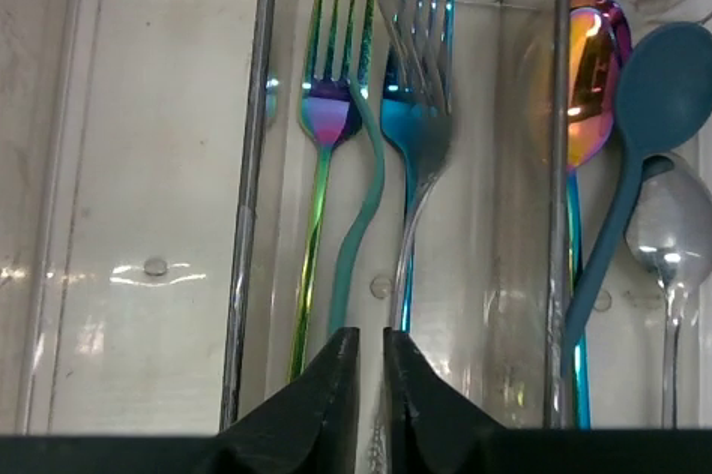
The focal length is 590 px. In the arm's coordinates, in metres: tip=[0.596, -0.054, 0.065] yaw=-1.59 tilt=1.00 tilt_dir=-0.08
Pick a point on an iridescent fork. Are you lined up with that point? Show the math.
Iridescent fork: pixel (328, 104)
Spot straight below the gripper: (356, 341)
Error right in the picture ≈ -0.011 m
Error up in the picture ≈ 0.082 m
Picture right, in the arm's axes = (cos(yaw), sin(yaw)) = (cos(-1.59), sin(-1.59)) = (-0.019, -1.000)
Picture up, in the arm's axes = (-sin(yaw), cos(yaw)) = (1.000, -0.019)
Move = error right · picture right + error up · picture up = -0.011 · (-0.019, -1.000) + 0.082 · (1.000, -0.019) = (0.082, 0.009) m
Goal = tip + move = (0.596, -0.054) + (0.082, 0.009) = (0.678, -0.045) m
Distance to move = √(0.082² + 0.009²) = 0.082 m
Lined up (within 0.02 m)? 0.082 ≥ 0.02, so no
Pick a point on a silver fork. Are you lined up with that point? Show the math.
Silver fork: pixel (419, 36)
Spot straight below the gripper: (356, 341)
Error right in the picture ≈ 0.023 m
Error up in the picture ≈ 0.108 m
Picture right, in the arm's axes = (cos(yaw), sin(yaw)) = (cos(-1.59), sin(-1.59)) = (-0.019, -1.000)
Picture up, in the arm's axes = (-sin(yaw), cos(yaw)) = (1.000, -0.019)
Move = error right · picture right + error up · picture up = 0.023 · (-0.019, -1.000) + 0.108 · (1.000, -0.019) = (0.108, -0.025) m
Goal = tip + move = (0.596, -0.054) + (0.108, -0.025) = (0.704, -0.079) m
Distance to move = √(0.108² + (-0.025)²) = 0.111 m
Lined up (within 0.02 m)? 0.111 ≥ 0.02, so no
